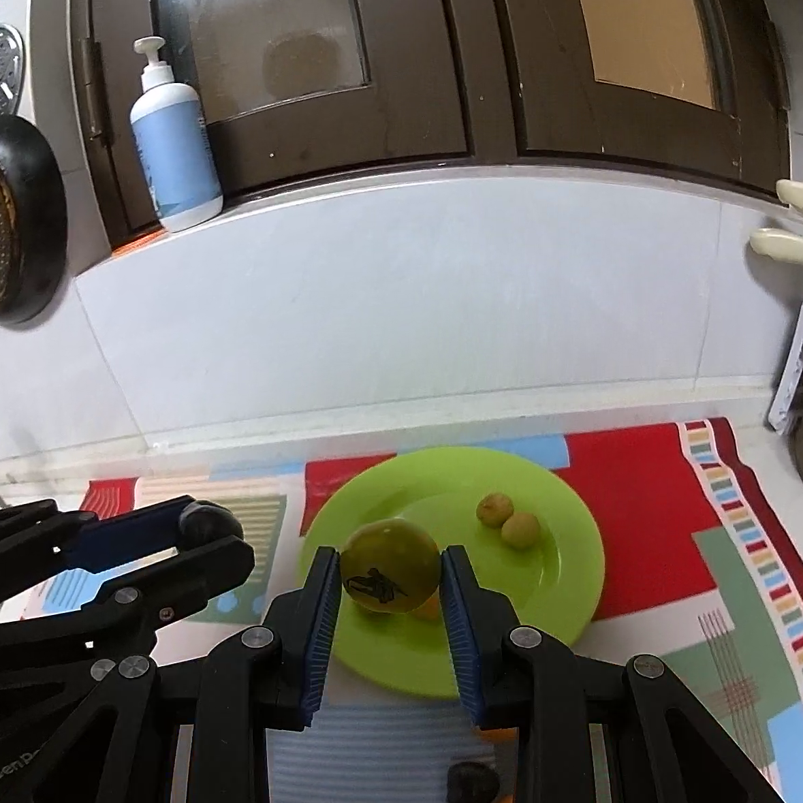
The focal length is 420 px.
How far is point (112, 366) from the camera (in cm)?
34.8
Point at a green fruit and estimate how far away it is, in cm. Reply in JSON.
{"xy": [389, 562], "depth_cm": 10.8}
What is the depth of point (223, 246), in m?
0.28
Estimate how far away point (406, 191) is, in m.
0.26
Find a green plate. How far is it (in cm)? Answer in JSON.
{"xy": [552, 584], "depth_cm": 26.0}
